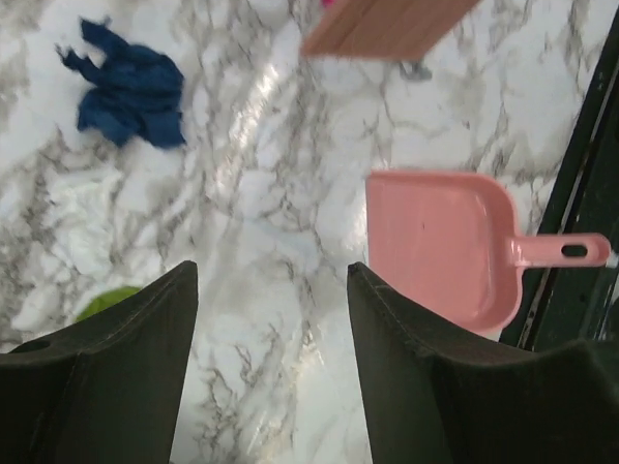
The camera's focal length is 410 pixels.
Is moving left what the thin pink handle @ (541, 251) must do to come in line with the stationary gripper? yes
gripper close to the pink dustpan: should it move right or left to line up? right
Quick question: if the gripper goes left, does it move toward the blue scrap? yes
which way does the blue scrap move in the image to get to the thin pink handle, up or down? down
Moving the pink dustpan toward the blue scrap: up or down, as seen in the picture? up
